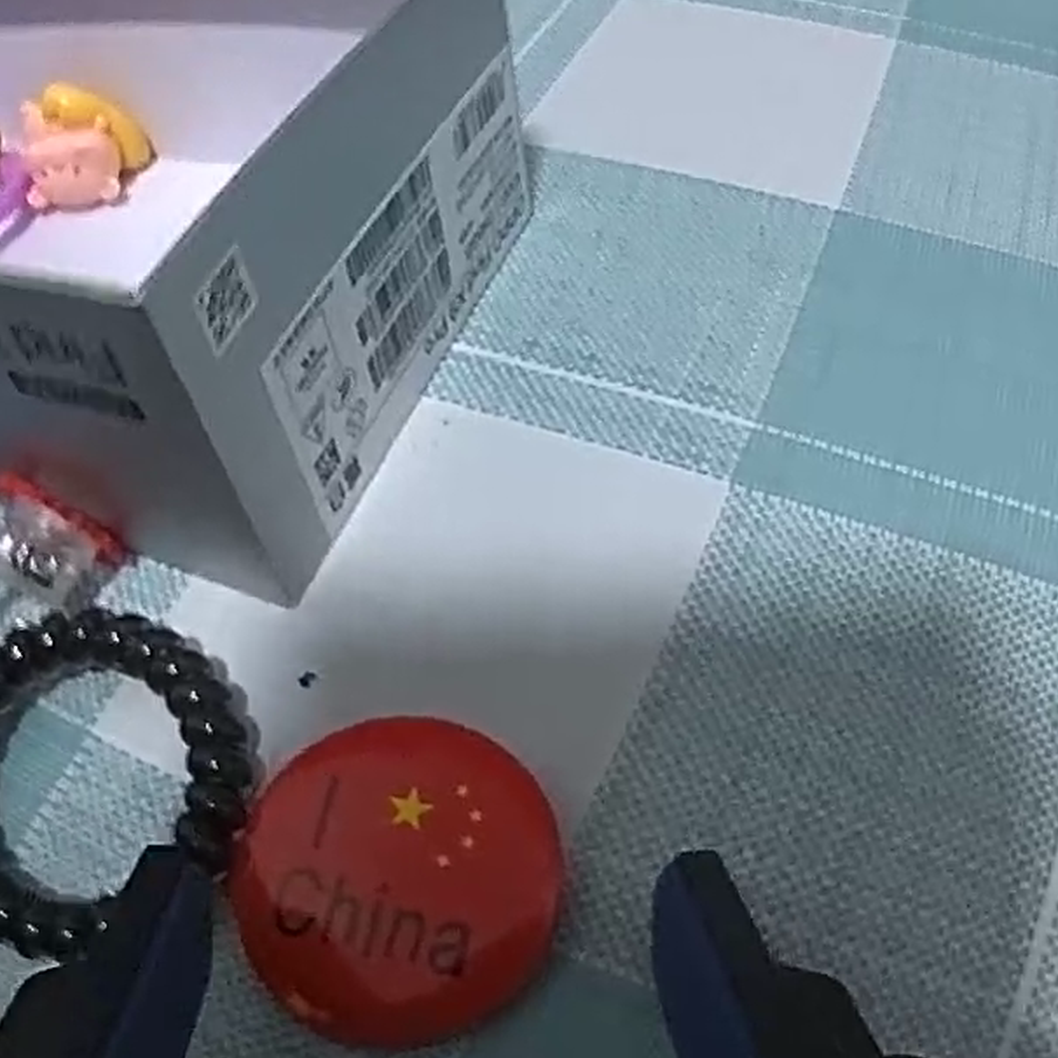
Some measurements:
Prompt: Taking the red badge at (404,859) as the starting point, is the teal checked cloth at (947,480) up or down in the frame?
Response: up

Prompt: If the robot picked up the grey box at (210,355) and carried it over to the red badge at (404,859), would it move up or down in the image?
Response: down

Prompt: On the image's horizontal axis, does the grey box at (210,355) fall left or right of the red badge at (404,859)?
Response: left

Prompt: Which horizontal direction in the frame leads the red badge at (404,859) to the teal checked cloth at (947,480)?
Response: right

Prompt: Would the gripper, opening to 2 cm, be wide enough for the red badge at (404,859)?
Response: No.

